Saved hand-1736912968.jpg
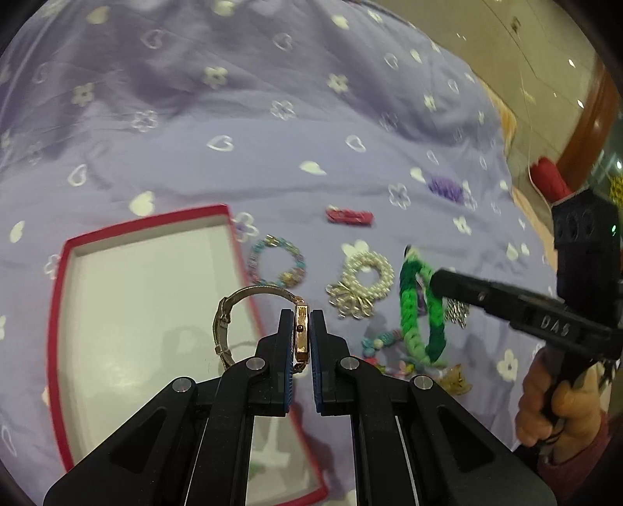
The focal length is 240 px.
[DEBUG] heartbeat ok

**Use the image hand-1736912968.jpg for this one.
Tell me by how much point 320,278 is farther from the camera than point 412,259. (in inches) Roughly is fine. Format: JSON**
{"value_in": 3}

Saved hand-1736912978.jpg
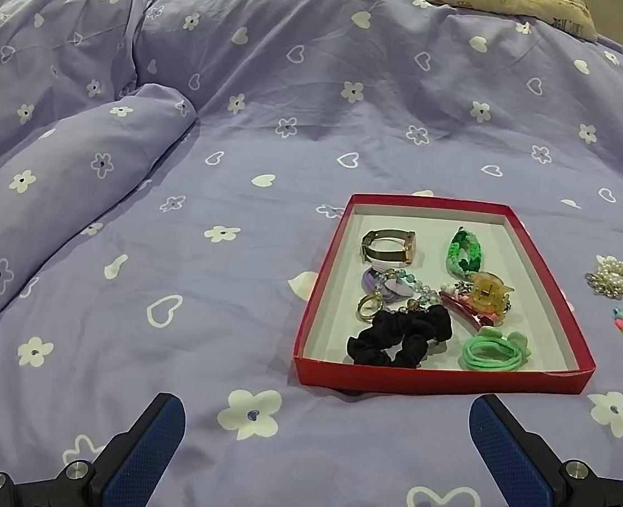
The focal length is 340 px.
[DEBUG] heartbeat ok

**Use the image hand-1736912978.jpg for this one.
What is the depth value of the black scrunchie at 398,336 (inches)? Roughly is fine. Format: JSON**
{"value_in": 9}

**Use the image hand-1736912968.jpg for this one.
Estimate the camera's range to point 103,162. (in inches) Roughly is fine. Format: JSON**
{"value_in": 10}

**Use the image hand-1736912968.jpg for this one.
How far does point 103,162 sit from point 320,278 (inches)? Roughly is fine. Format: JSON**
{"value_in": 14}

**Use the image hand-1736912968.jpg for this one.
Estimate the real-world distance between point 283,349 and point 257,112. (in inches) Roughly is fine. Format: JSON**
{"value_in": 16}

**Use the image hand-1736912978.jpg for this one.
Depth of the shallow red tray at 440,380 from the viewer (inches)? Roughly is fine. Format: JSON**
{"value_in": 7}

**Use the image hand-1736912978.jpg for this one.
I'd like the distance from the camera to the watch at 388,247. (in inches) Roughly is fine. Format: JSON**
{"value_in": 15}

